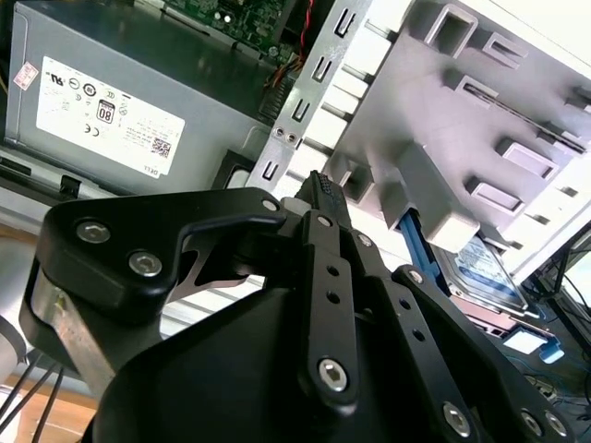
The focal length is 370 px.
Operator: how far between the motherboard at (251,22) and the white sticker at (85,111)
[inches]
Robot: approximately 6.4 in
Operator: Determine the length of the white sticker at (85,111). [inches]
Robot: approximately 3.0 in
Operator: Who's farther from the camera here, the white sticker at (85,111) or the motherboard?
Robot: the motherboard
